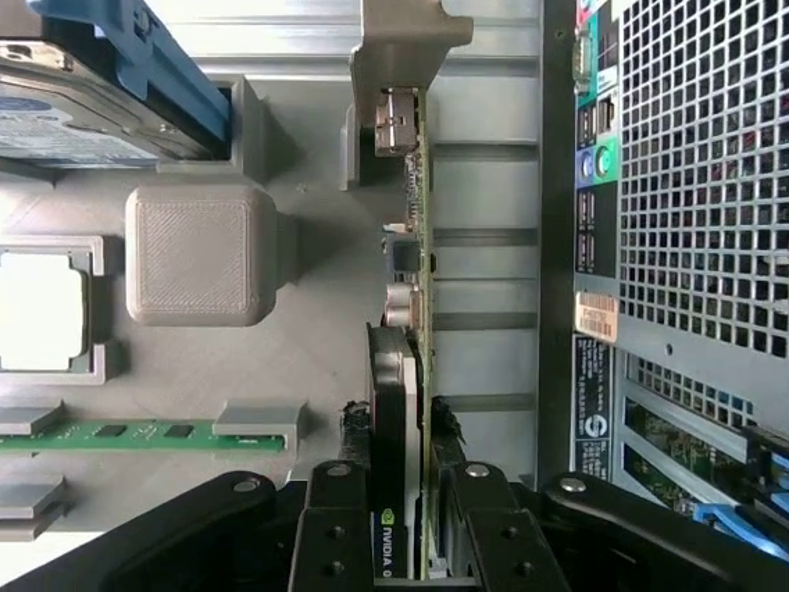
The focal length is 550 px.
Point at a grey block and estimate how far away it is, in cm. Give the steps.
Pixel: (202, 250)
Opposite edges: (202, 184), (202, 325)
Apparent size = 325 - 184 = 141 px
Actual size ~ 2.9 cm
Depth = focal length * actual size / apparent size = 550 * 2.9 / 141 = 11.3 cm
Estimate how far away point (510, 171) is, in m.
0.257
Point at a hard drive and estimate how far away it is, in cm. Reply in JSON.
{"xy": [57, 71], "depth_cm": 10.9}
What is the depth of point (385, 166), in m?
0.249
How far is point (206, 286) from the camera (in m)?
0.110
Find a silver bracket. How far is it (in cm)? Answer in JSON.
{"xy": [421, 28], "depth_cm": 11.7}
